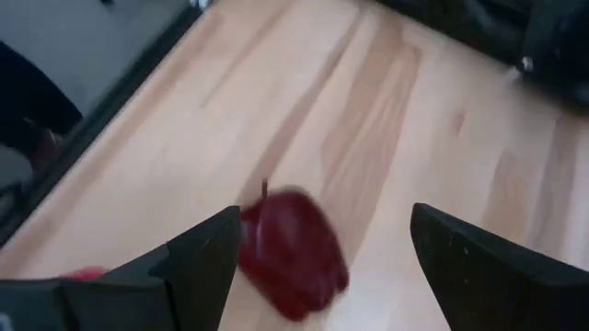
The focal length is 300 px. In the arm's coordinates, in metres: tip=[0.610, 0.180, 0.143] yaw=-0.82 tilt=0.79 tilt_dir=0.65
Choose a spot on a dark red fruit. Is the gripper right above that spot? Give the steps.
Dark red fruit: pixel (292, 250)
Where the gripper would land: (295, 255)
Error right in the picture ≈ -0.002 m
Error up in the picture ≈ 0.003 m
Picture right, in the arm's axes = (cos(yaw), sin(yaw)) = (cos(-0.82), sin(-0.82)) = (0.682, -0.731)
Picture up, in the arm's axes = (-sin(yaw), cos(yaw)) = (0.731, 0.682)
Move = error right × picture right + error up × picture up = -0.002 × (0.682, -0.731) + 0.003 × (0.731, 0.682) = (0.001, 0.004) m
Goal = tip + move = (0.610, 0.180) + (0.001, 0.004) = (0.611, 0.184) m
Distance to move = √(0.001² + 0.004²) = 0.004 m
Lined up (within 0.02 m)? 0.004 < 0.02, so yes
